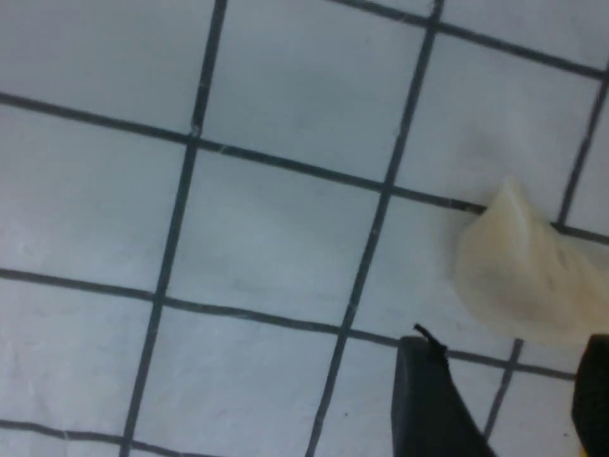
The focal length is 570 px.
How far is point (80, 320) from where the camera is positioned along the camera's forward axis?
0.453 feet

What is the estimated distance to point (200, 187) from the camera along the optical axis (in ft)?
0.448

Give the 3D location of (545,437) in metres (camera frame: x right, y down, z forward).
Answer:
(0.070, 0.061, 0.169)

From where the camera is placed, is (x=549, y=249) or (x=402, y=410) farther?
(x=549, y=249)

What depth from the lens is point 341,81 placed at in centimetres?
13.8

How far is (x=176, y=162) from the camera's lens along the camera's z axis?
5.30 inches

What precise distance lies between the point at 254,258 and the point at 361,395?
49mm

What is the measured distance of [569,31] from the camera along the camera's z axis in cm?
14.5

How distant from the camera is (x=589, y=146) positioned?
0.499 ft

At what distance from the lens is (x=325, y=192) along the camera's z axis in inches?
5.60

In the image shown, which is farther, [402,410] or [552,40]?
[552,40]

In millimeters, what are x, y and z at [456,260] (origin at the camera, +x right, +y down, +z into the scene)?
(40, 8, 152)

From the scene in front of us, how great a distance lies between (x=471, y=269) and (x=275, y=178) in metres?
0.057

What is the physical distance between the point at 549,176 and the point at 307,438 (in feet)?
0.310

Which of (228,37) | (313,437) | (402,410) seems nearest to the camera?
(402,410)

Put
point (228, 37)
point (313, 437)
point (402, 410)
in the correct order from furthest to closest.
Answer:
point (313, 437) > point (228, 37) > point (402, 410)

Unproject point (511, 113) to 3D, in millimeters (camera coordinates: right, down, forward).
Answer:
(52, -29, 147)

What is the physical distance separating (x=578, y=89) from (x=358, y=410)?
0.101 metres

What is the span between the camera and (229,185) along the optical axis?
138 millimetres

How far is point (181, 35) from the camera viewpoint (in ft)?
0.425

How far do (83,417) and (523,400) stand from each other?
0.120 meters

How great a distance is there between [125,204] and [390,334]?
7.6 centimetres
